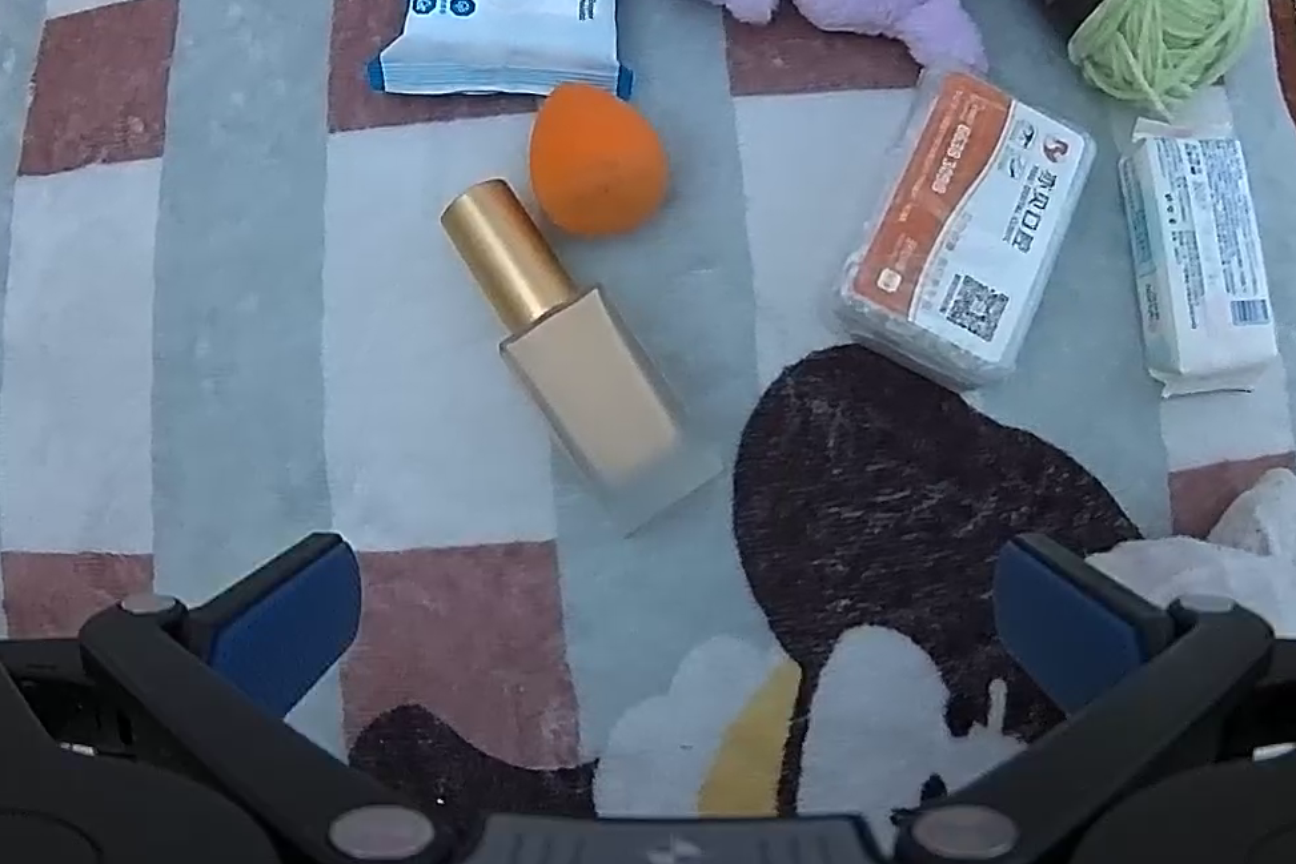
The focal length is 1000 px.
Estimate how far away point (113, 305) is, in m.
0.304
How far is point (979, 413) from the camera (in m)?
0.298
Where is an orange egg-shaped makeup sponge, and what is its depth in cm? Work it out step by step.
Position in the image: (594, 155)
Opposite edges: (598, 89), (598, 236)
Size in pixels = 236 - 89 = 147 px
Real size ≈ 4.4 cm
Distance from the camera = focal length · real size / size in pixels = 1000 · 4.4 / 147 = 29.9 cm
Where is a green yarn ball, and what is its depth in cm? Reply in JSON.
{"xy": [1164, 35], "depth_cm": 27.3}
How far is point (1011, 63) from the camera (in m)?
0.326
